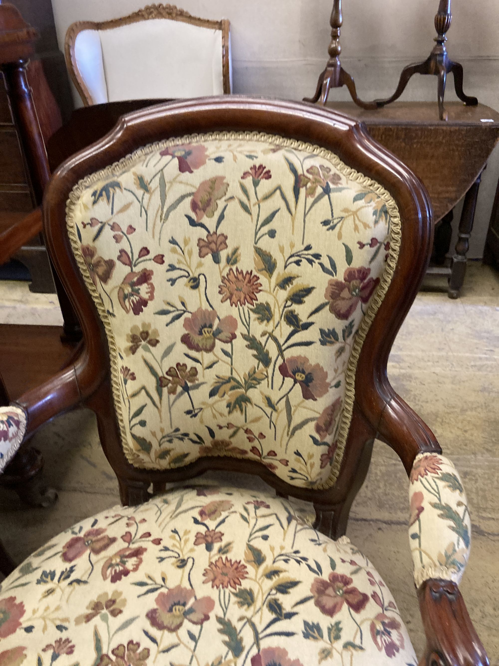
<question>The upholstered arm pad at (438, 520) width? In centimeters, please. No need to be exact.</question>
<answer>6</answer>
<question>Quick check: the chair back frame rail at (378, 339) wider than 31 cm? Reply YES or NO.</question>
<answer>YES</answer>
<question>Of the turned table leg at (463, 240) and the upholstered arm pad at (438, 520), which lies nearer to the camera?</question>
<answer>upholstered arm pad</answer>
